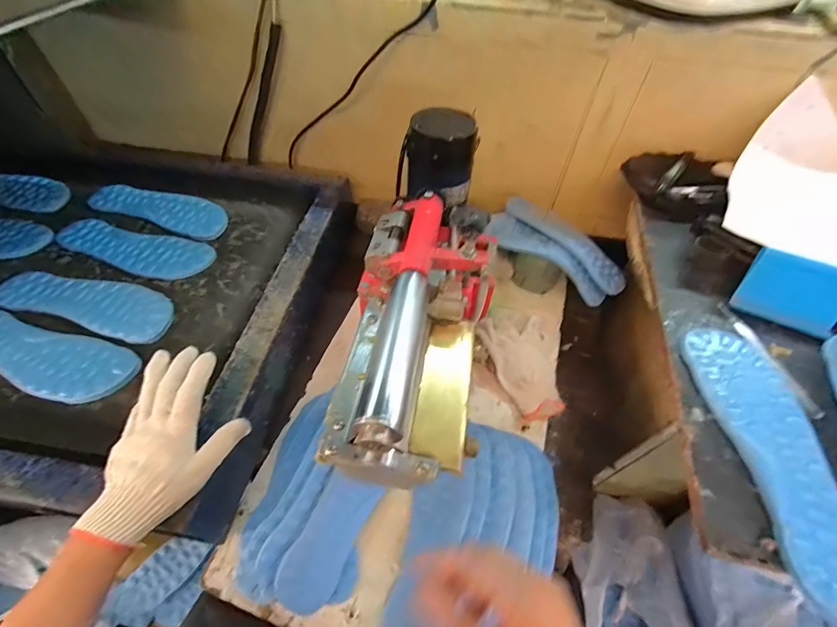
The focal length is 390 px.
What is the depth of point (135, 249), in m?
0.579
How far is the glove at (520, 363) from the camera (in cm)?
59.8
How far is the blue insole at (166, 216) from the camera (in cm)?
65.7
